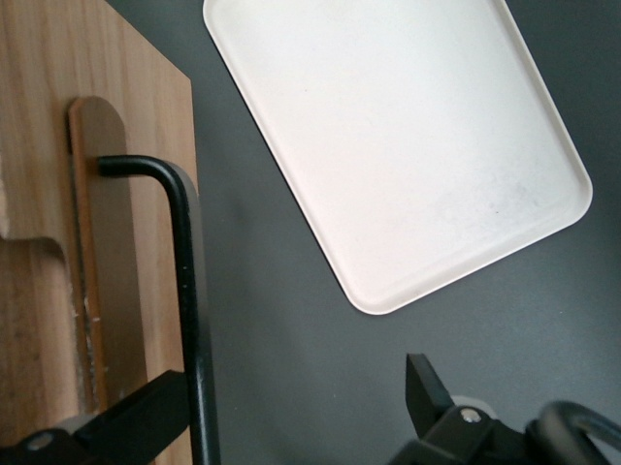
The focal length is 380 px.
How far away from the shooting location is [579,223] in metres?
0.383

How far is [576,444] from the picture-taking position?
0.084 m

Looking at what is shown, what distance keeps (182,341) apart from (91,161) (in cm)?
7.3

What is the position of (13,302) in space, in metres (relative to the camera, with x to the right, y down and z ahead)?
(-0.092, 0.021, 0.112)

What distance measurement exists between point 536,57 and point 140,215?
398 millimetres

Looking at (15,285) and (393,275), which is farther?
(393,275)

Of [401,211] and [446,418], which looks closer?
[446,418]

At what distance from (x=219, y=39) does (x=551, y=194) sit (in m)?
0.378

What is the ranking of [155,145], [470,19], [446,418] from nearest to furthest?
[446,418] → [155,145] → [470,19]

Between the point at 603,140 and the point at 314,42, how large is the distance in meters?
0.308

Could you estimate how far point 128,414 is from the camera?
10.6 cm

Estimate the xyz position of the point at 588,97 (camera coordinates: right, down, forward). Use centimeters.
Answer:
(27.3, -13.6, 37.0)

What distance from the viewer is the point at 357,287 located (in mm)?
403

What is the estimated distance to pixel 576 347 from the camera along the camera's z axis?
0.397 meters

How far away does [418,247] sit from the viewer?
395 mm

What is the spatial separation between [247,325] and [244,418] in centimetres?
11.2

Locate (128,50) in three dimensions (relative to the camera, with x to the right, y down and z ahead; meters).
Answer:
(-0.089, -0.087, 0.176)

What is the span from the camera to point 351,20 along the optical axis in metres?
0.377

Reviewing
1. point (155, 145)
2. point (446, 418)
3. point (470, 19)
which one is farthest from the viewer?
point (470, 19)

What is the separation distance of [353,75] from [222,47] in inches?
5.48

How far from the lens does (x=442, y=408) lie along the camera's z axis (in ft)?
0.342

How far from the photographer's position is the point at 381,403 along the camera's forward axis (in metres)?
0.417

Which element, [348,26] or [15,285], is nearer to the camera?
[15,285]
